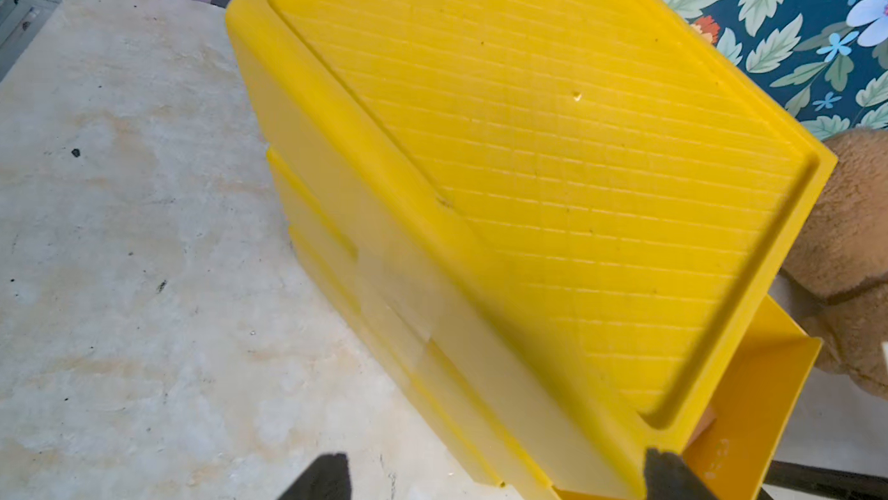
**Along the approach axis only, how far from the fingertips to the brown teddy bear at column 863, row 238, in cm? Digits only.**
27.6

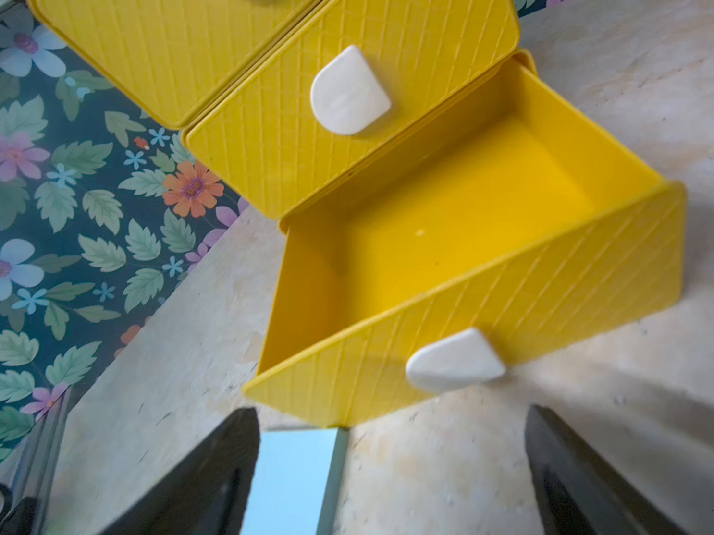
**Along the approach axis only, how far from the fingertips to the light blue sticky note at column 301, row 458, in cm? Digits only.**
4.5

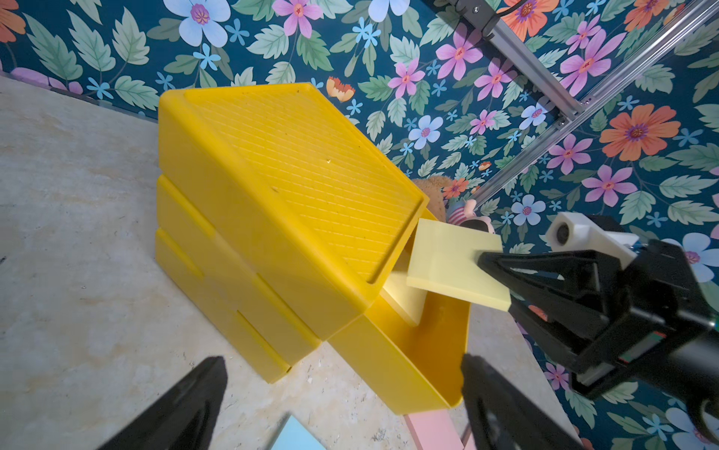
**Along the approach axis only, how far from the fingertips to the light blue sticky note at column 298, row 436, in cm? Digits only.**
9.2

